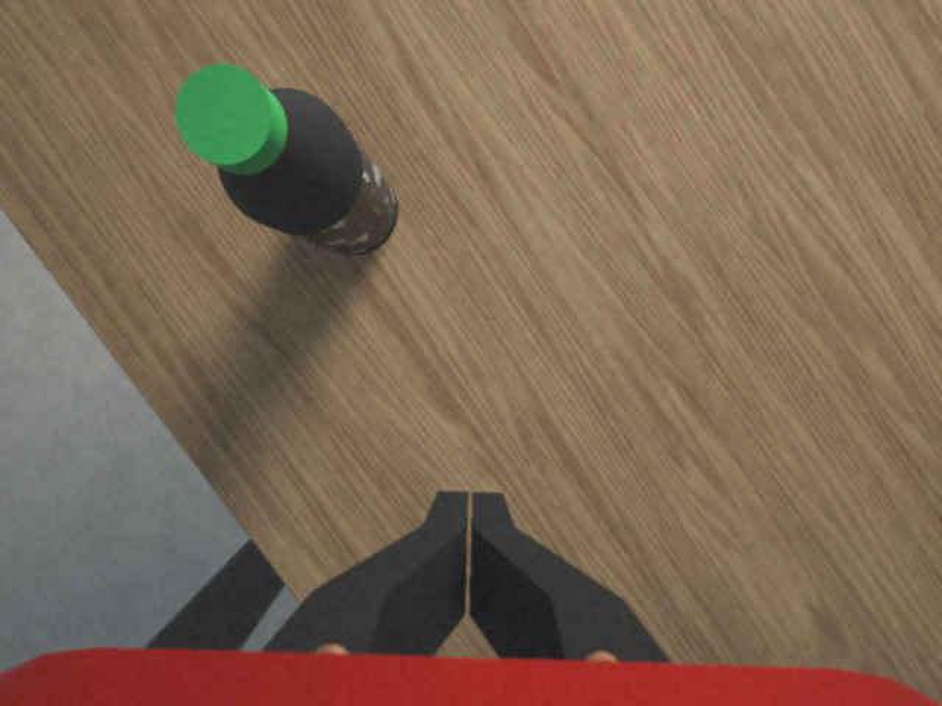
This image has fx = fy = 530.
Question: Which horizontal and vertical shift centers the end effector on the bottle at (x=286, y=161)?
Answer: It needs 6.5 cm left and 10.1 cm up.

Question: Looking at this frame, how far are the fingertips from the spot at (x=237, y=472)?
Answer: It measures 26.5 cm.

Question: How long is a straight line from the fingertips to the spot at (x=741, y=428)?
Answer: It measures 26.9 cm.

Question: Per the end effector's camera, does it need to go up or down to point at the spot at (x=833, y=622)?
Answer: It's down.

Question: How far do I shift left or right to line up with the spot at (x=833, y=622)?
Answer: From here, 24.1 cm right.

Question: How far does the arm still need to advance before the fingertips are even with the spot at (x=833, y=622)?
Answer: 18.9 cm from the fingertips.

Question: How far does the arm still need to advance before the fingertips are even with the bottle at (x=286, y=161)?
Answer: About 6.9 cm.

